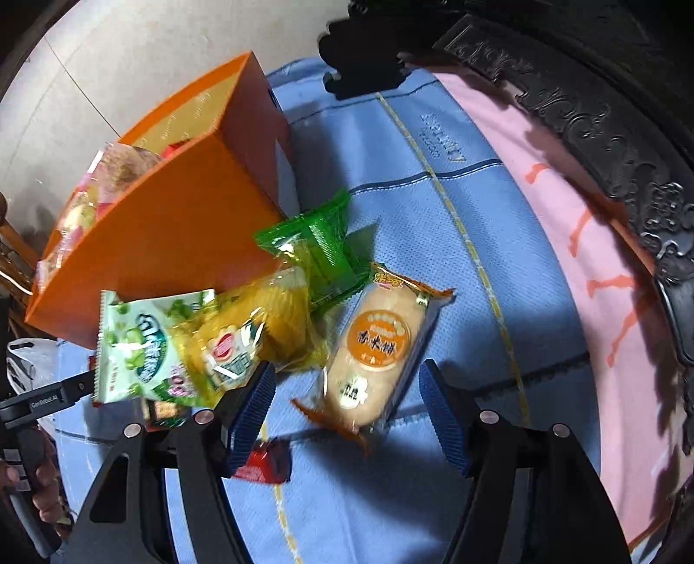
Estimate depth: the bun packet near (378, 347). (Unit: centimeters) 13.2 cm from the camera.
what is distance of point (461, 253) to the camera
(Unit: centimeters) I'd estimate 16.4 cm.
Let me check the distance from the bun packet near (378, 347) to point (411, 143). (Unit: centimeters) Around 19.1 cm, point to point.
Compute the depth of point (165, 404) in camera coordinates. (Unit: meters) Its depth is about 0.153 m.
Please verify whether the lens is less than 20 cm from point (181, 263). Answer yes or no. Yes
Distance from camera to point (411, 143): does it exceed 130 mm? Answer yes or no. Yes
